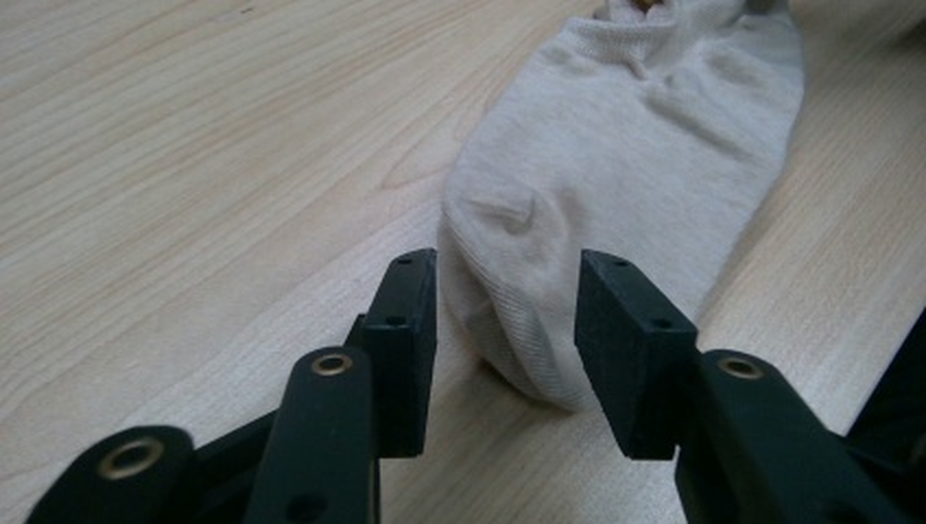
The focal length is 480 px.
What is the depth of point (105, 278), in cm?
13.5
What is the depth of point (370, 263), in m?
0.140
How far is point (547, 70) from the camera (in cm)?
16.9
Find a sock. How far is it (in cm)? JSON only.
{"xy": [623, 164], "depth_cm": 14.4}
